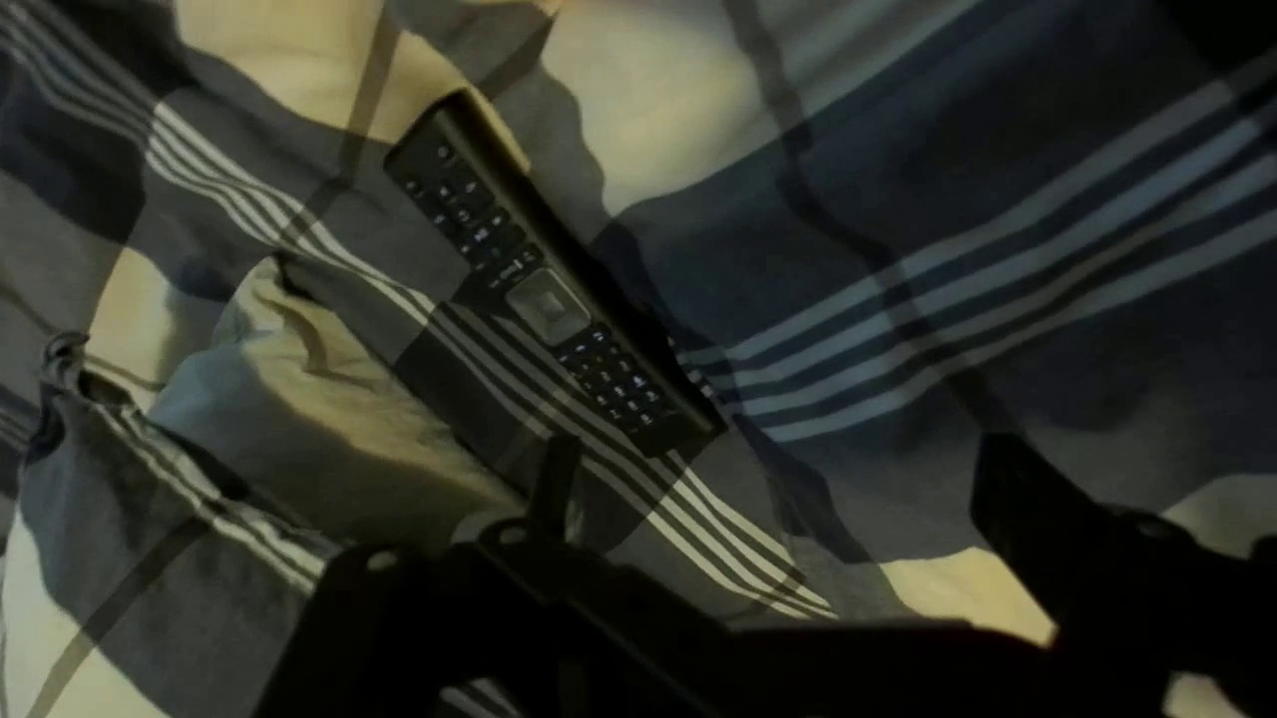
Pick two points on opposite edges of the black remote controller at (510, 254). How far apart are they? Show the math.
Real size ≈ 18.8 cm
Edge pixels: (409, 131), (669, 449)
Size in pixels = sqrt((669 - 409)^2 + (449 - 131)^2) = 411 px
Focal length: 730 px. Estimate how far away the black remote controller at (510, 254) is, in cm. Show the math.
Distance = focal length * real size / size in pixels = 730 * 18.8 / 411 = 33.4 cm
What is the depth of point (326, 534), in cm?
32.3
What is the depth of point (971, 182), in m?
0.18
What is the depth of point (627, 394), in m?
0.35
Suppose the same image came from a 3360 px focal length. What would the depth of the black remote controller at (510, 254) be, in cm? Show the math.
Distance = focal length * real size / size in pixels = 3360 * 18.8 / 411 = 153.7 cm
